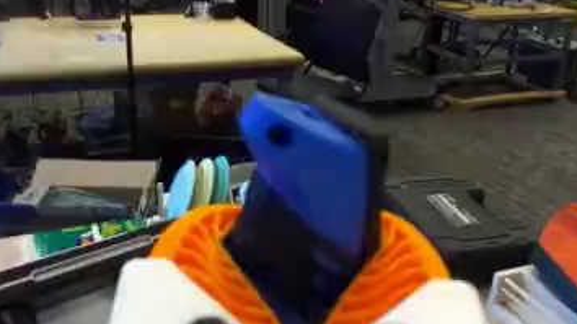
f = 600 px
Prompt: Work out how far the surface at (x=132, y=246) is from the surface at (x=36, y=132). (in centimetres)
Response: 248.0 centimetres.

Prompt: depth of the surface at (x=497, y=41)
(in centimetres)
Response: 454.7 centimetres.

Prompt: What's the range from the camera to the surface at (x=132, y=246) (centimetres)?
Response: 29.0 centimetres.

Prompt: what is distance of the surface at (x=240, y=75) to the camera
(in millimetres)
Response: 2325 millimetres.

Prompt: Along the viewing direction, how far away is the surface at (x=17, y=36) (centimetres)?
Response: 228.1 centimetres.

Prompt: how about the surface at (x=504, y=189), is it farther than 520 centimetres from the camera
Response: No.

